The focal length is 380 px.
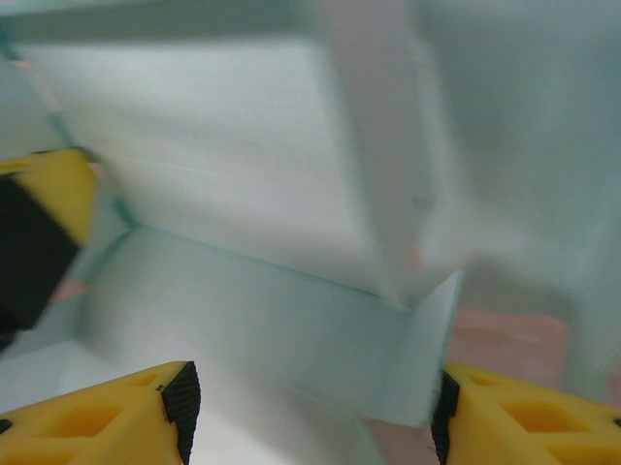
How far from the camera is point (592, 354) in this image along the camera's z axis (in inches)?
5.43

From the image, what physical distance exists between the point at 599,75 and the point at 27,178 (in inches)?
9.31

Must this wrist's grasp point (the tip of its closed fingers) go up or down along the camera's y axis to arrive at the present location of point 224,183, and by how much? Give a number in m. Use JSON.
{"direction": "up", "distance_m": 0.055}

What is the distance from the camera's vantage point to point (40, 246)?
0.14m

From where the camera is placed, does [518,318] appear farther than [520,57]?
No

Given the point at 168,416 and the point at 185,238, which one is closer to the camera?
the point at 168,416

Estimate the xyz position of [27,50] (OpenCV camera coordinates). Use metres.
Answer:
(-0.101, -0.066, 0.135)

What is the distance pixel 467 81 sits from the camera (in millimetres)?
189

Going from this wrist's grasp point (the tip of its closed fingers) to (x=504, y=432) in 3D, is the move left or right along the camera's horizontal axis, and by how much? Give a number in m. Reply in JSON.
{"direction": "right", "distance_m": 0.030}

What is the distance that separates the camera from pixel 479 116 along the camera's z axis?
18.1cm

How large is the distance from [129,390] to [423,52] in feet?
0.68

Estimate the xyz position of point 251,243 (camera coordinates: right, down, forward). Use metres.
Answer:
(-0.026, 0.003, 0.166)

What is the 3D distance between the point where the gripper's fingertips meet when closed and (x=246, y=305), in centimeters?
7.8

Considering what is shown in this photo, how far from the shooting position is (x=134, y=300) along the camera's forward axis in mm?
183

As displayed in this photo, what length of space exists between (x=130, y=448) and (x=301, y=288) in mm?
104

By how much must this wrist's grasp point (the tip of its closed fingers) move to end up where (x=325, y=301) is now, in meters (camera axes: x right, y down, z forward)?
(0.005, -0.009, 0.063)

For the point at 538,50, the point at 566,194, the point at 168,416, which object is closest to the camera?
the point at 168,416

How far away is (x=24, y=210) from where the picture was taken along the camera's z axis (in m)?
0.13

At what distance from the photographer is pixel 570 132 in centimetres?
16.5

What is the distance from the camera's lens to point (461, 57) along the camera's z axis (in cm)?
19.5

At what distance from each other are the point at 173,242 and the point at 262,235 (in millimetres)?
57

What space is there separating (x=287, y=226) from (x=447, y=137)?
9.5 centimetres

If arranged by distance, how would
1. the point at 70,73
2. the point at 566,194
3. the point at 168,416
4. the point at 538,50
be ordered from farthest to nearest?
the point at 538,50 > the point at 566,194 > the point at 70,73 > the point at 168,416

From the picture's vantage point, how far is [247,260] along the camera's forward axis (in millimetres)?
174

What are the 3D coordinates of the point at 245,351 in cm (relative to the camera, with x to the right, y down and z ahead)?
(-2.7, 4.8, 15.9)

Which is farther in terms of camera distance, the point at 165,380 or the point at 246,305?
the point at 246,305

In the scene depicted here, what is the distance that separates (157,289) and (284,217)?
8.1 cm
